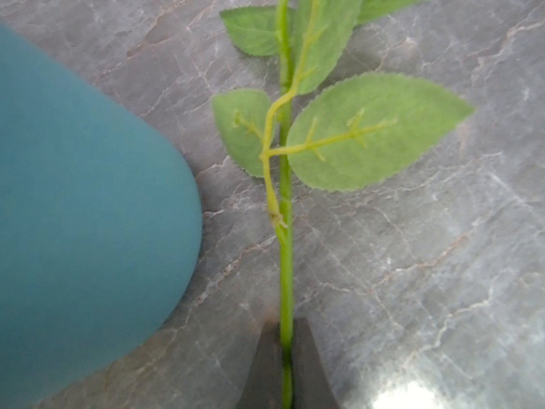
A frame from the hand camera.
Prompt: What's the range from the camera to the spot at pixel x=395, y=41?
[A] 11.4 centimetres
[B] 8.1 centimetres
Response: [A] 11.4 centimetres

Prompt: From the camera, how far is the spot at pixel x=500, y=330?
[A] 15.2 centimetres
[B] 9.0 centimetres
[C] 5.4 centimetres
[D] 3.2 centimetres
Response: [B] 9.0 centimetres

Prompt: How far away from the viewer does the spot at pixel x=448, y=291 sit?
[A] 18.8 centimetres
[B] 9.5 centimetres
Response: [B] 9.5 centimetres

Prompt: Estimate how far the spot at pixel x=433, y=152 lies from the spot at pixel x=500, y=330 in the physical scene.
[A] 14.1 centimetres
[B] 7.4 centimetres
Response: [B] 7.4 centimetres

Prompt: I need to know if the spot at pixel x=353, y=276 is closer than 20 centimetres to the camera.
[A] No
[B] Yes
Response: [B] Yes

